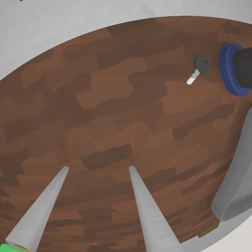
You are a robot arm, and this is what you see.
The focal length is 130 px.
Which sits closer to the camera, the surface at column 17, row 6 or the tray at column 245, row 161, in this frame? -> The tray at column 245, row 161.
Distance from the surface at column 210, row 58 to the tray at column 245, row 161? -> Approximately 19.2 cm.
The surface at column 53, row 61 is less than 9 cm from camera, true? Write 1 for yes and 0 for no. -> 0
If I'm looking through this camera, how far away is the key at column 199, row 68? -> Approximately 15.5 cm.
What's the depth of the surface at column 72, row 22 in this frame? -> Approximately 81.8 cm.
Camera-to-surface at column 210, row 58 range? -> Approximately 15.7 cm.
Estimate the distance between the camera and the surface at column 161, row 116. -> Approximately 16.7 cm.
Range to the surface at column 153, row 49? -> Approximately 14.6 cm.
